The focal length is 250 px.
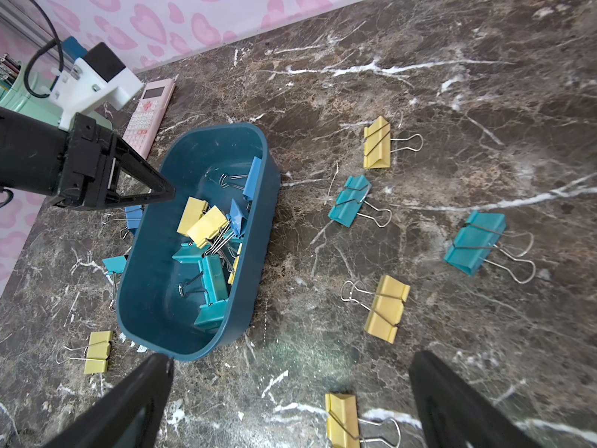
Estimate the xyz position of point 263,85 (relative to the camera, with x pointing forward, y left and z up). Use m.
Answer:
(0.401, 0.057, 0.207)

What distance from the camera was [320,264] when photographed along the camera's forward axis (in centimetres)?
27.8

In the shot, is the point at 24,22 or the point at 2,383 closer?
the point at 2,383

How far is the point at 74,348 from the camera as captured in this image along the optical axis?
0.376 meters

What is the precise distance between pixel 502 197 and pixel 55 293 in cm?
67.9

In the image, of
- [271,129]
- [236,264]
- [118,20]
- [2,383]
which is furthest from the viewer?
[118,20]

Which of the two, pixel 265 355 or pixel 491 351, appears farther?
pixel 265 355

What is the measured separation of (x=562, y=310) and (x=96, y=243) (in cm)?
61.7

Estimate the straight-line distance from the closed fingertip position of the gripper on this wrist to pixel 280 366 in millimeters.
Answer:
187

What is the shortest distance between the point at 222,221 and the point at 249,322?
12.4cm

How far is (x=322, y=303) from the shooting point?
264mm

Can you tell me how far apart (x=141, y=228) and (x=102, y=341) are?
0.585 ft

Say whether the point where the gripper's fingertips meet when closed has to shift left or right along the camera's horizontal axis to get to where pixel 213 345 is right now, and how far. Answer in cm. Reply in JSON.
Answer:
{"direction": "left", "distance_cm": 7.2}

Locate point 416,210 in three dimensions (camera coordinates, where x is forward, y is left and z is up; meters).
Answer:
(0.260, -0.118, 0.013)

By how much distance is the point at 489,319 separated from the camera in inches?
8.43

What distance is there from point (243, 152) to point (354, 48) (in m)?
0.205

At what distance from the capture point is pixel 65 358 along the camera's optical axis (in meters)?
0.377

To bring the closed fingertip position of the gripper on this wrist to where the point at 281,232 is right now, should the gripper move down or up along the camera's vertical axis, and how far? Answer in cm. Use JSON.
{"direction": "up", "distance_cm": 4.2}

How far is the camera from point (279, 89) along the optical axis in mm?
386

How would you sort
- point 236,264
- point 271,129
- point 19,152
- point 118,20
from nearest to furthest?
point 19,152 → point 236,264 → point 271,129 → point 118,20

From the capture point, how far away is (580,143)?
229 mm

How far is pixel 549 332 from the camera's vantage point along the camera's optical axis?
0.200m

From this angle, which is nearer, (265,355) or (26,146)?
(26,146)

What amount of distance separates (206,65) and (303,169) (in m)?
0.328

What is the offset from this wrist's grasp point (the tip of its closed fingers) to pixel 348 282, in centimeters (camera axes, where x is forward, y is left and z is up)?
(16.6, -5.5, -0.6)

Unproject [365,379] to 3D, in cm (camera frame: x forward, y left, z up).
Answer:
(23.1, -6.0, -13.2)

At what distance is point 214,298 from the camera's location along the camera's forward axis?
0.940 ft
